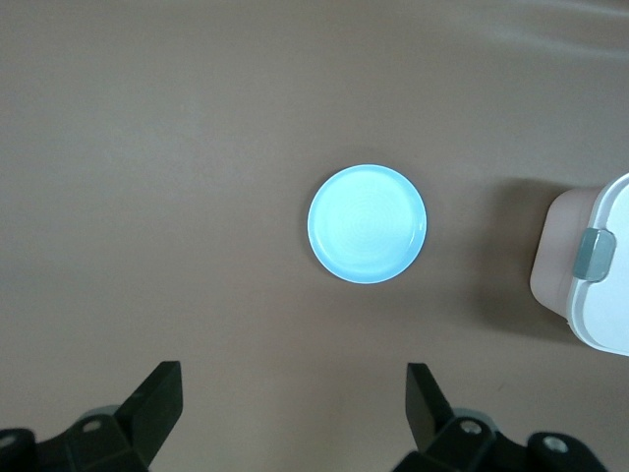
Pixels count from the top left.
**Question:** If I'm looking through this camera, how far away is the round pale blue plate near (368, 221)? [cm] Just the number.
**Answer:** 60.5

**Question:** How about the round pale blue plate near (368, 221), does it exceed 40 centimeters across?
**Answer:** No

